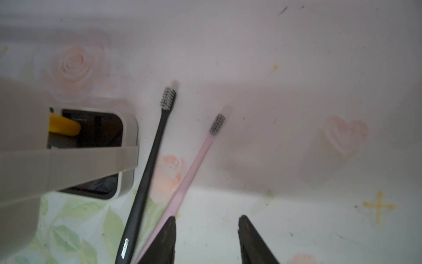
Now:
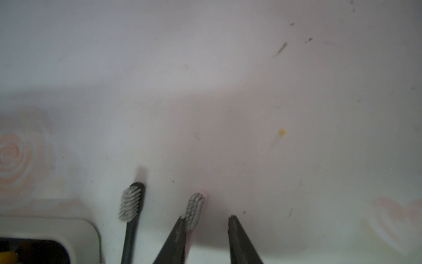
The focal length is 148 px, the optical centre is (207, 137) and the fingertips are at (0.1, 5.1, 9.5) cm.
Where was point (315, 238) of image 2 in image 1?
[288, 140]
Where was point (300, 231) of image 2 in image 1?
[279, 135]
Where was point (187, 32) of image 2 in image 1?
out of view
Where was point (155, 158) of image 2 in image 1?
[185, 76]
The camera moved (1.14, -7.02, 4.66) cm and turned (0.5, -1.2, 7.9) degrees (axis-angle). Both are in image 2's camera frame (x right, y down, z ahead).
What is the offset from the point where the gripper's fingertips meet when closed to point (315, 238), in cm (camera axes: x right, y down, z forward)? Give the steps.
Same point in image 1: (288, 140)
Lens distortion: small
Without the rotation = (288, 140) rotated by (-0.5, 1.2, -7.9) degrees = (292, 130)
Parallax in y = 130 − 238 = -108 px
Pixels from centre = 130 − 137 = -7 px
Depth = (focal length × move down − pixels from centre × move ahead) ÷ parallax = (148 × (-7.02) − (-7) × 4.66) ÷ (-108) = (-1038.96 − (-32.62)) ÷ (-108) = -1006.34 ÷ (-108) = 9.3 cm
Right of the camera ≈ 6.9 cm
Down from the camera ≈ 5.9 cm
From the fingertips = (right, down, depth) − fingertips = (6.9, 5.9, 9.3) − (0.1, 5.1, 9.5) = (6.8, 0.8, -0.2) cm
Between the fingers? no
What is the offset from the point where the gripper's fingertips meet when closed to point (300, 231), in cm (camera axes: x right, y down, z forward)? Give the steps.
Same point in image 1: (279, 135)
Lens distortion: small
Without the rotation = (279, 135) rotated by (-0.5, 1.2, -7.9) degrees = (282, 126)
Parallax in y = 126 − 231 = -105 px
Pixels from centre = 126 − 137 = -11 px
Depth = (focal length × move down − pixels from centre × move ahead) ÷ parallax = (148 × (-7.02) − (-11) × 4.66) ÷ (-105) = (-1038.96 − (-51.26)) ÷ (-105) = -987.7 ÷ (-105) = 9.4 cm
Right of the camera ≈ 6.0 cm
Down from the camera ≈ 5.6 cm
From the fingertips = (right, down, depth) − fingertips = (6.0, 5.6, 9.4) − (0.1, 5.1, 9.5) = (5.9, 0.5, -0.1) cm
Between the fingers? no
